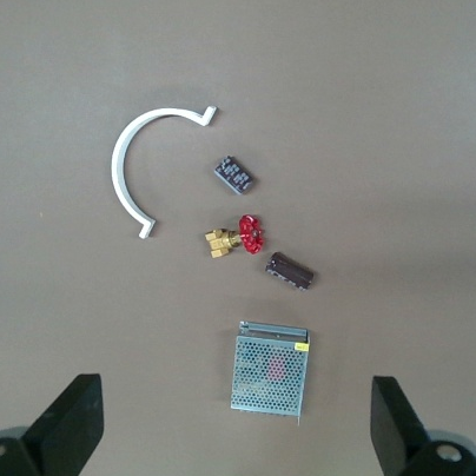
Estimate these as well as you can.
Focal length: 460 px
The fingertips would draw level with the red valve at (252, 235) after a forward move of 16.9 in.
